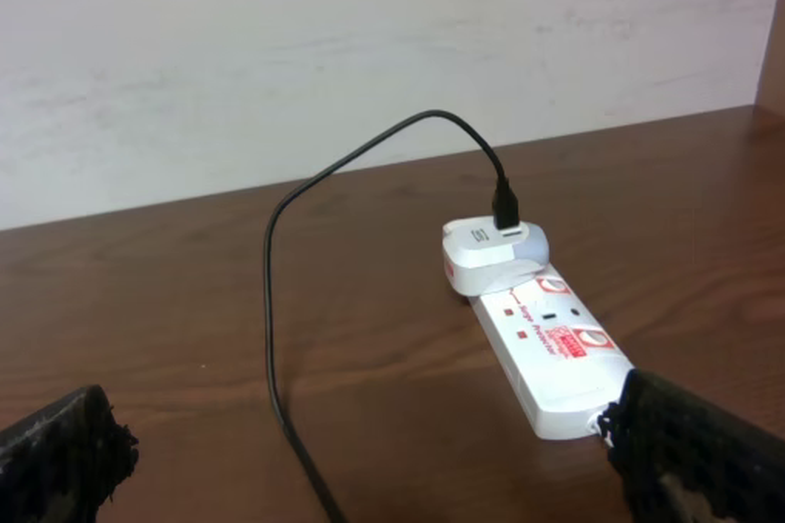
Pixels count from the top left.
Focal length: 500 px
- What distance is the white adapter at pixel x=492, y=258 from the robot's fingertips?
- Around 10.0 inches, I'd say.
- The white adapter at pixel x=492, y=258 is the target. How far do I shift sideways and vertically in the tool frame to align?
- Shift 3.6 inches to the right and 3.0 inches down.
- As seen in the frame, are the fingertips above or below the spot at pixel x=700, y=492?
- The fingertips appear above the spot at pixel x=700, y=492 in the frame.
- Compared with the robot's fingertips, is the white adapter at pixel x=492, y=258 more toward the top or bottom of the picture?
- The white adapter at pixel x=492, y=258 is closer to the top edge than the robot's fingertips.
